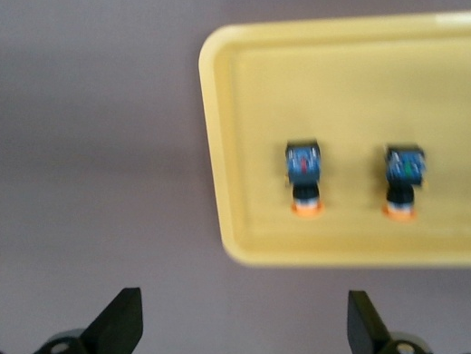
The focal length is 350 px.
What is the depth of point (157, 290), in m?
0.48
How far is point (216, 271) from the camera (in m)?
0.46
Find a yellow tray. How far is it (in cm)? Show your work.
Location: (459, 84)
Opposite edges: (377, 17), (391, 264)
Apparent size = sqrt((391 - 377)^2 + (264 - 17)^2) = 247 px
Real size ≈ 26.6 cm
Distance = focal length * real size / apparent size = 350 * 26.6 / 247 = 37.7 cm
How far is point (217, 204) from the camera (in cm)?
39.1
